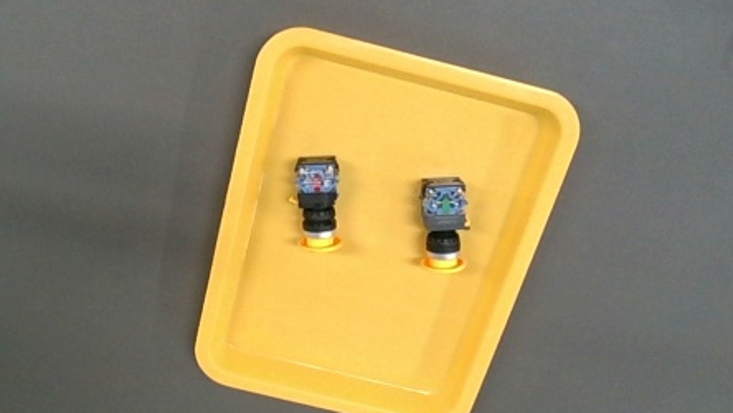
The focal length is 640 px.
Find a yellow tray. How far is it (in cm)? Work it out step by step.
Pixel: (360, 332)
Endpoints: (228, 196), (526, 271)
Apparent span = √((526 − 228)² + (271 − 196)²) = 307 px
Actual span ≈ 26.3 cm
Depth = focal length × actual span / apparent span = 640 × 26.3 / 307 = 54.8 cm
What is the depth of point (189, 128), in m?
0.550
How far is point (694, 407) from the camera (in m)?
0.616
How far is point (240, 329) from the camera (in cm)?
61.3
